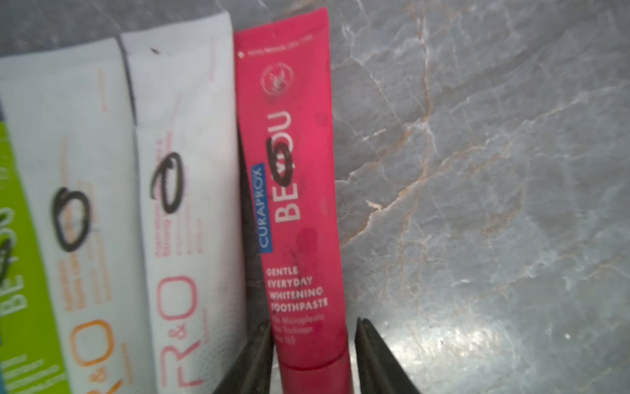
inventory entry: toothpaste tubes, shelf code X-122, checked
Find the distance between point (387, 224) and the camera. 10.6 centimetres
Along the viewing direction, how far away is point (522, 30)? 10.4 centimetres
Is point (88, 295) or is point (506, 317) the farther one from the camera? point (506, 317)
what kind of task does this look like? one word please grasping
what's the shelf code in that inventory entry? the shelf code is X-122.
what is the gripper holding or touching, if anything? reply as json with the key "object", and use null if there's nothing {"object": "red toothpaste tube"}
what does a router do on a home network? passes data between devices and the internet
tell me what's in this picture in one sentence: a gripper's dark fingers are on either side of a red curaprox toothpaste tube, with two white tubes and a green one lined up next to it on a grey marble-look surface.
How far does the red toothpaste tube at (293, 206) lie from the point of view of this shot? 8.0 centimetres
